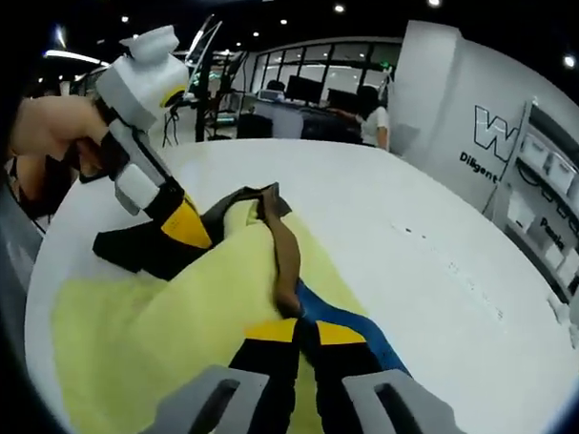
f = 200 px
Query: How far do you reckon the point at (459, 129) is from the point at (433, 98)? Answer in meters. Leave out the unit.
Result: 0.46
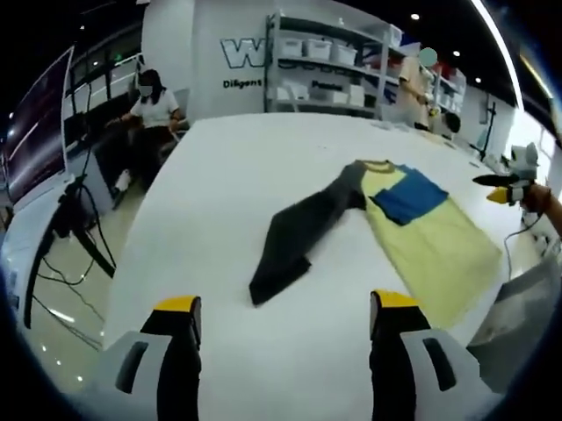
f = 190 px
Query: How far do you reckon the point at (344, 176) is from the point at (401, 171)? Answer in meters. Leave out the unit.
Result: 0.21
